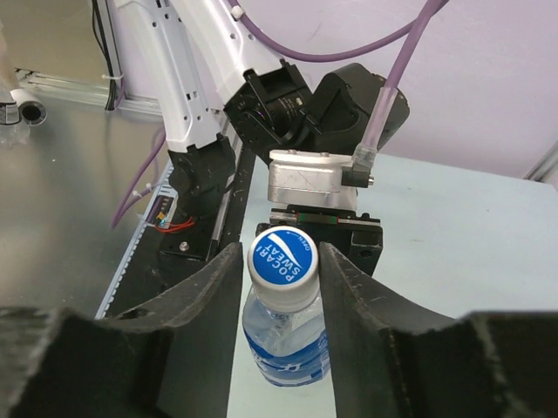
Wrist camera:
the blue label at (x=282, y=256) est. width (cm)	2
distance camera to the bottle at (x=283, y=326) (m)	0.16
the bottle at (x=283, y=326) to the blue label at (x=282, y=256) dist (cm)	5
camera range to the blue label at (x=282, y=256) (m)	0.13
